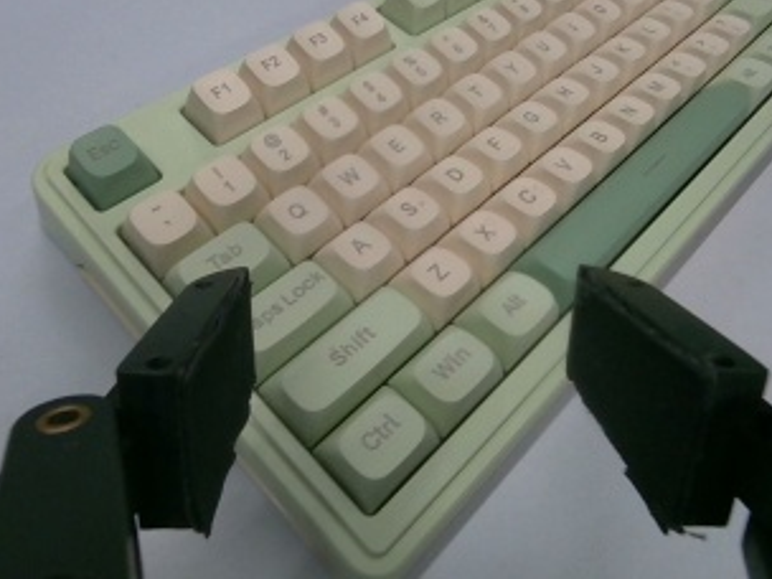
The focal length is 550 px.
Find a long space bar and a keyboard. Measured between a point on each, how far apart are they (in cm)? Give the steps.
Long space bar: at (600, 227), depth ~ 15.3 cm
Keyboard: at (511, 128), depth ~ 17.3 cm
Offset in the image plane ~ 3.8 cm
Depth offset = 17.3 - 15.3 = 2.0 cm
Distance = sqrt(offset in the image plane**2 + depth offset**2) = sqrt(3.8**2 + 2.0**2) = 4.3 cm
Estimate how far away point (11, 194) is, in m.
0.185
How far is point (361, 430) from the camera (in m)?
0.117
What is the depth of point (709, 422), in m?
0.064
